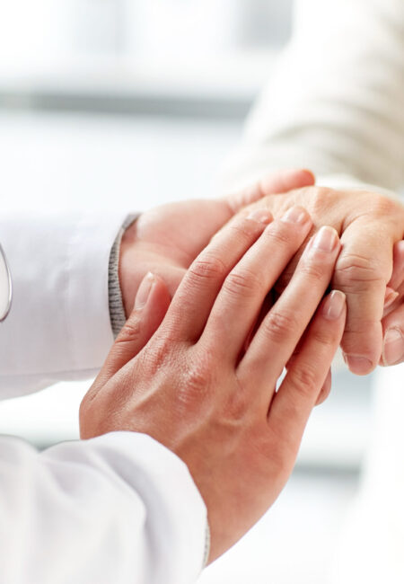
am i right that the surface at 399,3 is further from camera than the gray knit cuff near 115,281 Yes
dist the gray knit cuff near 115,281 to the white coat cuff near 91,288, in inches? 0.5 inches
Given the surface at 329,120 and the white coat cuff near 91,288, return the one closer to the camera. The white coat cuff near 91,288
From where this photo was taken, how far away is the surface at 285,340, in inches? 17.0 inches
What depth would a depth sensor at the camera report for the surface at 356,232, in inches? 19.5 inches
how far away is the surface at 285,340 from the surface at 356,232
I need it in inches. 3.4 inches
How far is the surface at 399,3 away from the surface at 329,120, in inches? 3.7 inches
